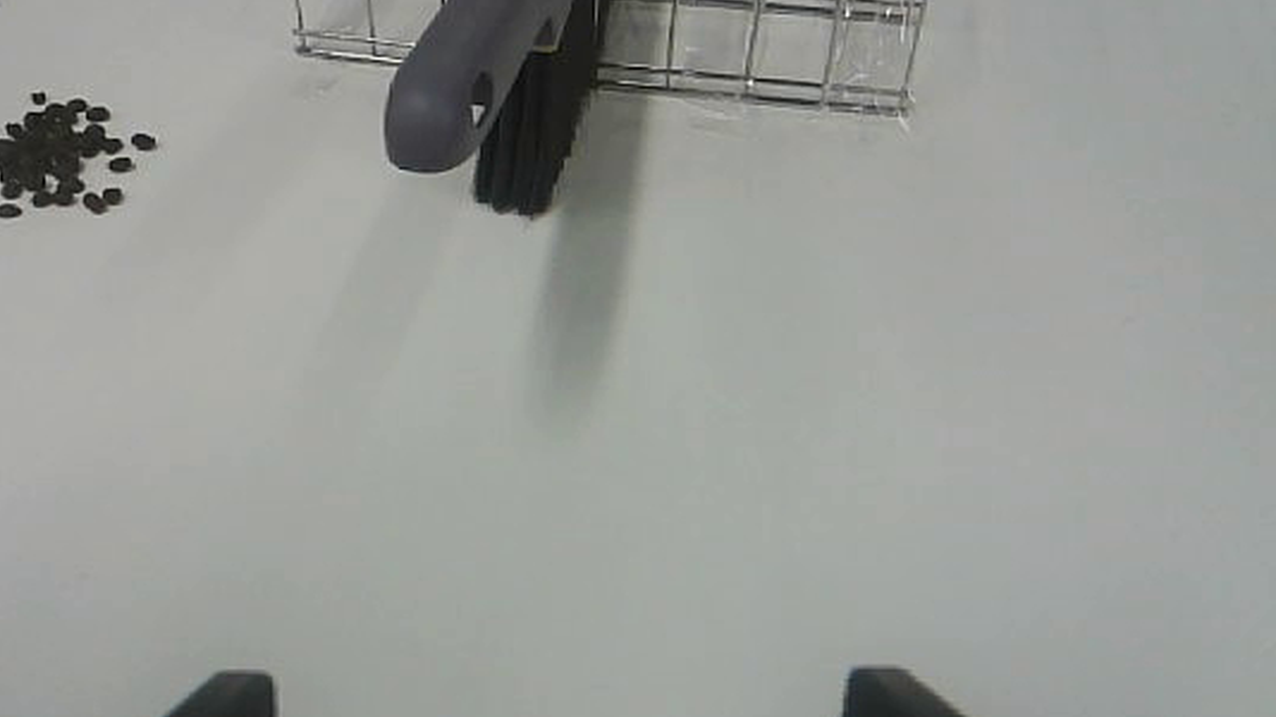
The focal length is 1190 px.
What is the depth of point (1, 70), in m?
0.592
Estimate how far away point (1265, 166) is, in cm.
53.4
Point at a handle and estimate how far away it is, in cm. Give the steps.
Location: (507, 8)
Edges: (444, 2), (523, 56)
Span in the image = √((523 - 444)² + (56 - 2)²) = 96 px
True span ≈ 3.1 cm
Distance = focal length · true span / span in the image = 1190 · 3.1 / 96 = 38.4 cm
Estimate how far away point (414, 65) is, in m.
0.356
